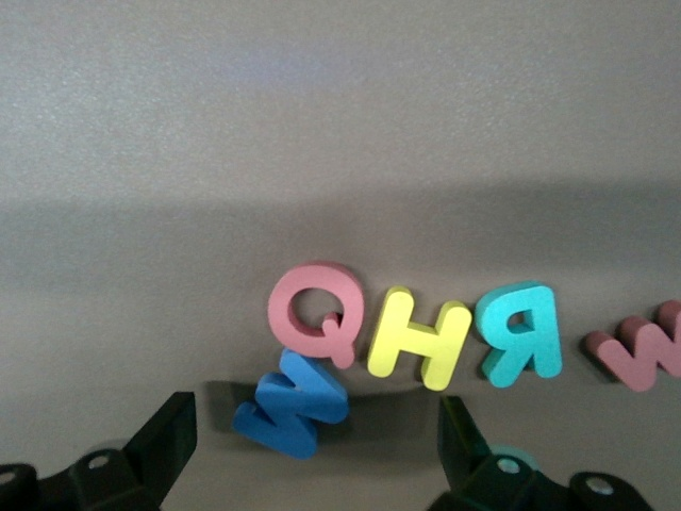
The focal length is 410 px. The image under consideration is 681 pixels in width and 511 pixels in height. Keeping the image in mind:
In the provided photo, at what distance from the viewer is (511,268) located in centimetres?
14.1

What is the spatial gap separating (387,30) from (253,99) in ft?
0.152

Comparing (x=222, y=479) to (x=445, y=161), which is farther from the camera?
(x=222, y=479)

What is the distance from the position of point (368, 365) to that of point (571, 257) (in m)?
0.079

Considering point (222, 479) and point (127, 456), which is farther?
point (222, 479)

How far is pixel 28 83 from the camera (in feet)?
0.422

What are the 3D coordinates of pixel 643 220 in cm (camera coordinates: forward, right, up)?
(13.7, 10.1, 1.3)

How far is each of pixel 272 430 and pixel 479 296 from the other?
3.45 inches

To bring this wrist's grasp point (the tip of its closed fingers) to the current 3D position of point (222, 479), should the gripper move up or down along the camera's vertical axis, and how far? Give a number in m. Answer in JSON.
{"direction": "down", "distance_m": 0.024}

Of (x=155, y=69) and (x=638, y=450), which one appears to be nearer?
(x=155, y=69)

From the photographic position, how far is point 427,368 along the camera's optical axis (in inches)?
5.56

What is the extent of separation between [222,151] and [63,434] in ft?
0.409

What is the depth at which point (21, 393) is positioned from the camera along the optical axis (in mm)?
152

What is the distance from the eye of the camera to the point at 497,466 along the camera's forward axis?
0.105 meters

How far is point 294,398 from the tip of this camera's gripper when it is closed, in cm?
2.4

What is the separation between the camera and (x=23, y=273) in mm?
142

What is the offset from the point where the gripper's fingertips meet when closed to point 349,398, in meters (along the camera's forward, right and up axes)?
(-0.011, 0.012, 0.011)

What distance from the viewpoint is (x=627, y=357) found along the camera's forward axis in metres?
0.140

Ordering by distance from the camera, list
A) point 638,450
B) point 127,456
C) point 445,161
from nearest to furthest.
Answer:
point 127,456
point 445,161
point 638,450

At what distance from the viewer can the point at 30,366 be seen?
0.150 metres

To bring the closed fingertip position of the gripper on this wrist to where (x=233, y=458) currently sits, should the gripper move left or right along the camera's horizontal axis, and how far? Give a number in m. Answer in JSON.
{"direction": "left", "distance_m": 0.032}

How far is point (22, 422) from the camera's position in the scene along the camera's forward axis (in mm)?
155

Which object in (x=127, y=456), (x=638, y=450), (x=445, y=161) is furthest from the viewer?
(x=638, y=450)

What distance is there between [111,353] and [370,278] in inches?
3.86

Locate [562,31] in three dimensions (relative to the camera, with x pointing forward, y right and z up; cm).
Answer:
(12.5, 6.7, 7.0)

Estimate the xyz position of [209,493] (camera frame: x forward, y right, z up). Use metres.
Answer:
(0.162, -0.053, -0.092)

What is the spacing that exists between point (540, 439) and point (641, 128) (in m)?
0.115
